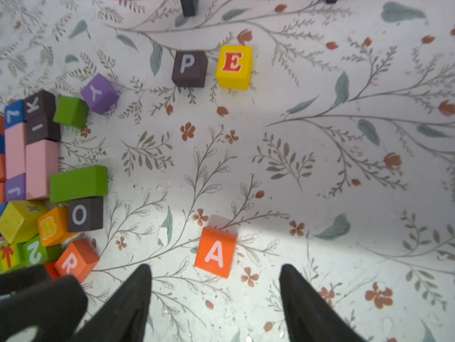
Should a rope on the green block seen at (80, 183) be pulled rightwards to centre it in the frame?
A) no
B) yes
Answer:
B) yes
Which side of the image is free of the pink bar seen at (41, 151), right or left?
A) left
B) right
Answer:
B) right
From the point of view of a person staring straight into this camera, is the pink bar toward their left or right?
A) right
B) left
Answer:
A) right
